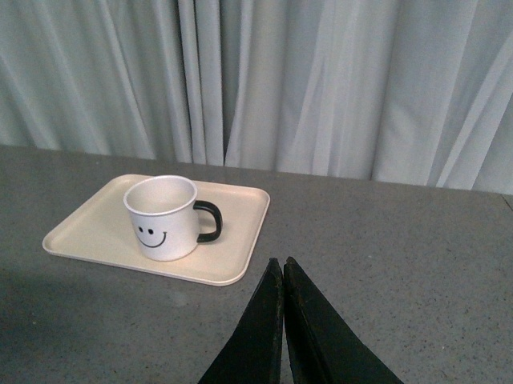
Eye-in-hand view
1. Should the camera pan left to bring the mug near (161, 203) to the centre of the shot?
yes
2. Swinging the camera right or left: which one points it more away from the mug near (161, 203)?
right
